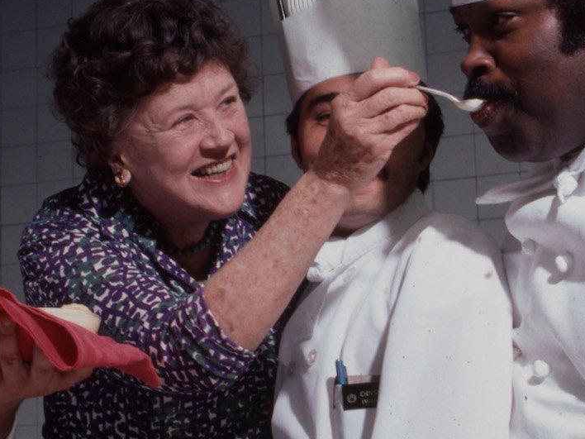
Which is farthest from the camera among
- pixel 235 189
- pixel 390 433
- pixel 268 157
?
pixel 268 157

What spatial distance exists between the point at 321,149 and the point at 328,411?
1.05 ft

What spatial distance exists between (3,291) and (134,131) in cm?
52

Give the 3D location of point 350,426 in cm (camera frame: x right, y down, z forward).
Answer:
(7, 25, 149)

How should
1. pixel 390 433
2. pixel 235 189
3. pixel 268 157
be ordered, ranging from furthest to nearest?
1. pixel 268 157
2. pixel 235 189
3. pixel 390 433

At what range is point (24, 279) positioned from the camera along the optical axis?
5.82 feet

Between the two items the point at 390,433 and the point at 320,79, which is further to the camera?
the point at 320,79

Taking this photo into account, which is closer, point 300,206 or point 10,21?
point 300,206

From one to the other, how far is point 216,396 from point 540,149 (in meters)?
0.53

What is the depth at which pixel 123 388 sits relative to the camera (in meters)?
1.70

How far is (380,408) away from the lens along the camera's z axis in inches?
55.8

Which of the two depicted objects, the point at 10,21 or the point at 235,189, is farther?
the point at 10,21

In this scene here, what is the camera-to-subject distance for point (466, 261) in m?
1.51

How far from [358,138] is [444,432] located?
365 mm

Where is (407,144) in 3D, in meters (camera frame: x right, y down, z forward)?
(0.15, -0.10, 1.70)

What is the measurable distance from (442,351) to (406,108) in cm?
30

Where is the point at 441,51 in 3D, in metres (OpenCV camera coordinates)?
(0.45, -0.51, 3.88)

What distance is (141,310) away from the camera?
1587 mm

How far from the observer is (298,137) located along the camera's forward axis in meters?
1.83

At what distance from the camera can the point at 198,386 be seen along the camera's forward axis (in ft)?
5.01

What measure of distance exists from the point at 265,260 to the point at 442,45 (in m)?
2.48

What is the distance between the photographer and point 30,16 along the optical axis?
4235mm

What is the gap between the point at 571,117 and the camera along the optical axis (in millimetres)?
1481
